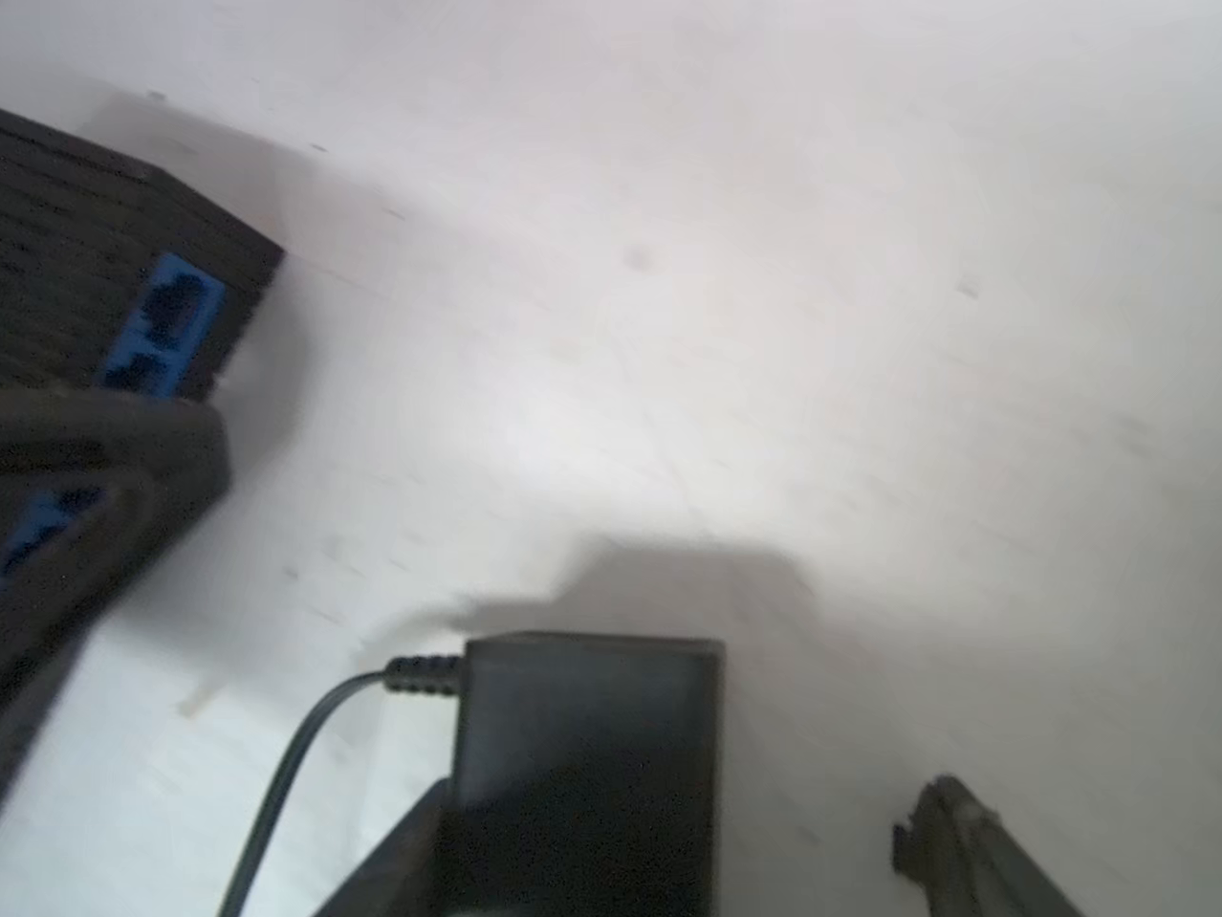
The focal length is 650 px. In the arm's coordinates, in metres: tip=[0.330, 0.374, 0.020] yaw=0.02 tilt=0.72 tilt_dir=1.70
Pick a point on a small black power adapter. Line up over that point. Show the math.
Small black power adapter: at (589, 773)
Going straight down, the gripper lands at: (692, 809)
Gap right in the image ~ -0.012 m
Gap up in the image ~ 0.007 m
Image right, in the arm's axes = (cos(yaw), sin(yaw)) = (cos(0.02), sin(0.02)) = (1.000, 0.020)
Image up, in the arm's axes = (-sin(yaw), cos(yaw)) = (-0.020, 1.000)
Move = gap right * image right + gap up * image up = -0.012 * (1.000, 0.020) + 0.007 * (-0.020, 1.000) = (-0.012, 0.007) m
New position = tip + move = (0.330, 0.374) + (-0.012, 0.007) = (0.318, 0.381) m
Length of the move = sqrt((-0.012)**2 + 0.007**2) = 0.014 m
Lined up before moving (within 0.02 m)? 0.014 < 0.02, so yes
